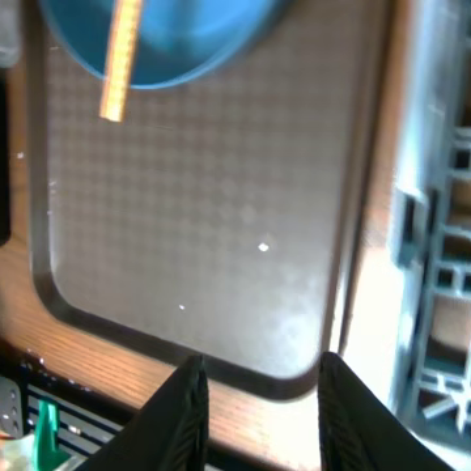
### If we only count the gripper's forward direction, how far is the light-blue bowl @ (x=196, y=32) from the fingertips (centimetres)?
Approximately 25.4 cm.

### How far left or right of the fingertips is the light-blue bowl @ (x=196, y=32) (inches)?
1.6 in to the left.

